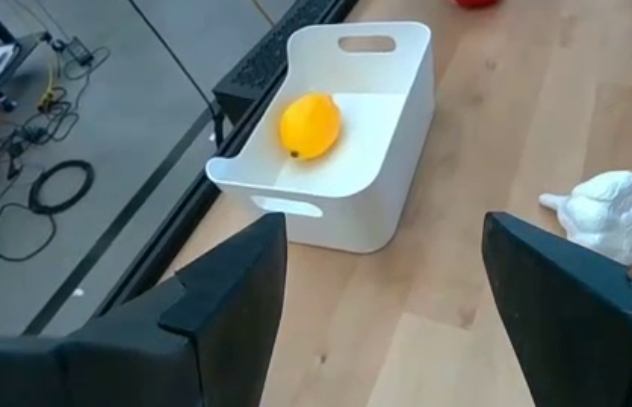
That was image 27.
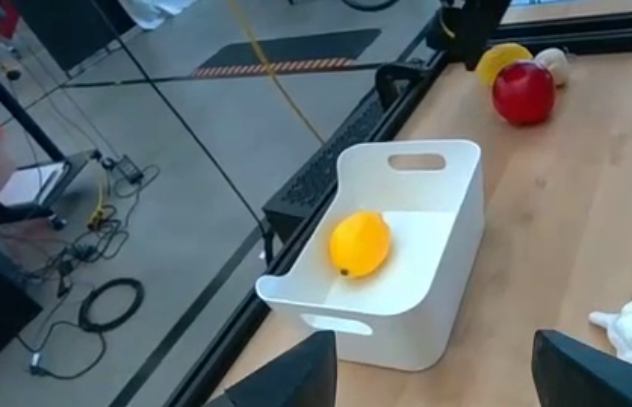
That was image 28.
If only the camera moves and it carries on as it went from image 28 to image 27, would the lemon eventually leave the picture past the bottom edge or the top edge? the top edge
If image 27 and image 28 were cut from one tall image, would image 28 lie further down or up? up
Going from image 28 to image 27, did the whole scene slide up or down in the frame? up
